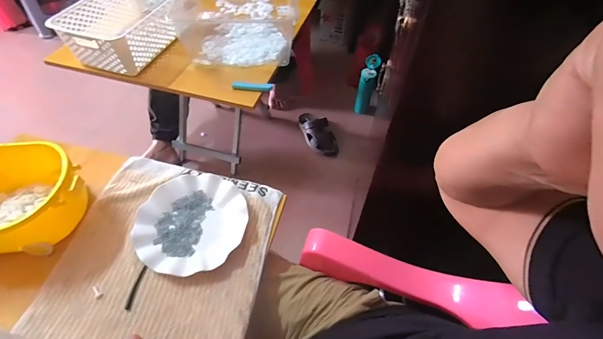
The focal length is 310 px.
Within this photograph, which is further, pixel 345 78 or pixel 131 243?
pixel 345 78

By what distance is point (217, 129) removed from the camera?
1.407 metres

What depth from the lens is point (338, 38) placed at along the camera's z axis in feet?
5.973

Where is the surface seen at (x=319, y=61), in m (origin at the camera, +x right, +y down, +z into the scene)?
(0.119, -0.697, 2.008)

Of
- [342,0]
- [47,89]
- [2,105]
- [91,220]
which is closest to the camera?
[91,220]

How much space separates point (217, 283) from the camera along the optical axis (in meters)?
0.482

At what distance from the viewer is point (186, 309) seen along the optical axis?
0.460m

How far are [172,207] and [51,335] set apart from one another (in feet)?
0.778

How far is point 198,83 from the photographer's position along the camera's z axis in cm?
80.0

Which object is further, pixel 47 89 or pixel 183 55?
pixel 47 89

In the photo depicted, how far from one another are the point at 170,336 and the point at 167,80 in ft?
2.004

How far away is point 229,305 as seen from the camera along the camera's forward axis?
46.4 centimetres

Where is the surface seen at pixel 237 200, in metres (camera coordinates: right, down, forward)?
(-0.114, 0.056, 0.556)

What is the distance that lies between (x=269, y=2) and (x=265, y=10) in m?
0.062

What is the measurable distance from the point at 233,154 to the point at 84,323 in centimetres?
79.5

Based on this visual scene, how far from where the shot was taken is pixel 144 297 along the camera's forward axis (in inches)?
18.40

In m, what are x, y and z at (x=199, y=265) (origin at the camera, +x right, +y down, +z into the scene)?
(-0.157, 0.148, 0.482)

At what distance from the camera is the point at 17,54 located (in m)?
1.958

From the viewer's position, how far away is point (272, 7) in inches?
40.35

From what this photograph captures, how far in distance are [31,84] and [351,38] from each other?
2021mm

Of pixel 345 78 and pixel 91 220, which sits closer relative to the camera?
pixel 91 220

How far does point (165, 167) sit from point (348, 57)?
4.975 ft

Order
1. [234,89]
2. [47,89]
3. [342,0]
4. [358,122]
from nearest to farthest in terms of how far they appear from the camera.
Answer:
[234,89], [358,122], [342,0], [47,89]
